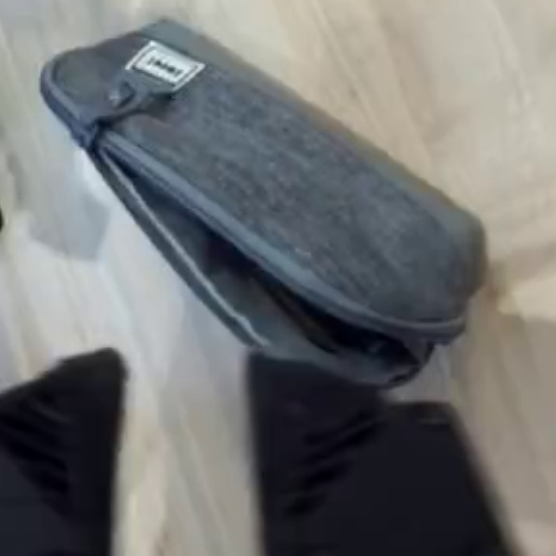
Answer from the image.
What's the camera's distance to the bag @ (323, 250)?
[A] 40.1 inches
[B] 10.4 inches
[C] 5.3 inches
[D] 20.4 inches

B

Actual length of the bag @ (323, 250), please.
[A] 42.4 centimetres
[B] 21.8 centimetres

B

